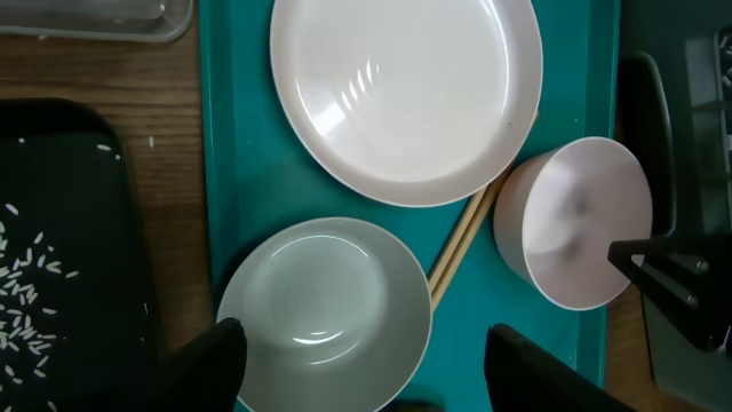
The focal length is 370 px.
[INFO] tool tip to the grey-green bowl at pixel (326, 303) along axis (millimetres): 120
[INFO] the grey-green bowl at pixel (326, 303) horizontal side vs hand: left
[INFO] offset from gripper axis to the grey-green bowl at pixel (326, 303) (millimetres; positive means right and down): [-26, 92]
